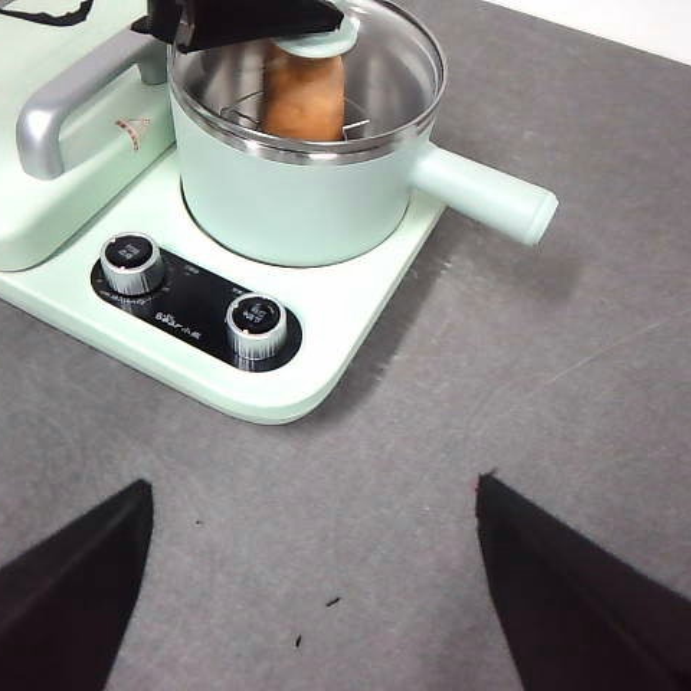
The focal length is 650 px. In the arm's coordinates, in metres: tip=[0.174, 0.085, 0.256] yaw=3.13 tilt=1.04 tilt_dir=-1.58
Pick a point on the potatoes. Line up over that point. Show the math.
Potatoes: pixel (303, 97)
Spot straight below the gripper: below the picture
Offset right in the picture ≈ -0.008 m
Offset up in the picture ≈ 0.279 m
Picture right, in the arm's axes = (cos(yaw), sin(yaw)) = (cos(3.13), sin(3.13)) = (-1.000, 0.012)
Picture up, in the arm's axes = (-sin(yaw), cos(yaw)) = (-0.012, -1.000)
Move = offset right × picture right + offset up × picture up = -0.008 × (-1.000, 0.012) + 0.279 × (-0.012, -1.000) = (0.005, -0.279) m
New position = tip + move = (0.174, 0.085) + (0.005, -0.279) = (0.179, -0.194) m
Distance to move = √(0.005² + (-0.279)²) = 0.279 m
Lined up before the move (within 0.02 m)? 0.279 ≥ 0.02, so no
